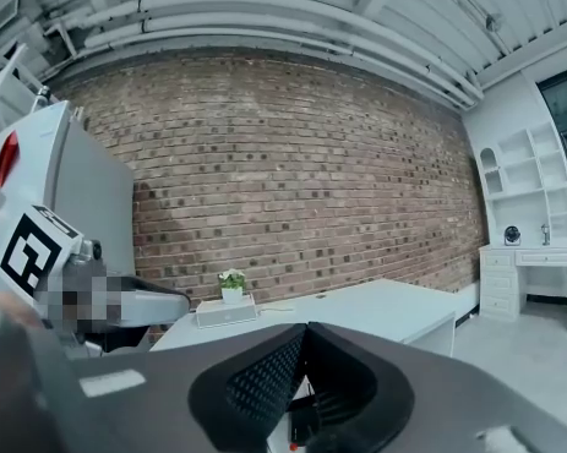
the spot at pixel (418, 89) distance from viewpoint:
1414 millimetres
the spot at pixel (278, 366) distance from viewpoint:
77 millimetres
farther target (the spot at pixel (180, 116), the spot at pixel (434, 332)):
the spot at pixel (180, 116)
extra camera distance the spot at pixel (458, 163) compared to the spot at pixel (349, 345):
1365 millimetres
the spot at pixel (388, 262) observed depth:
1120 millimetres
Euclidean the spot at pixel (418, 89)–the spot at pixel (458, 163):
924 millimetres
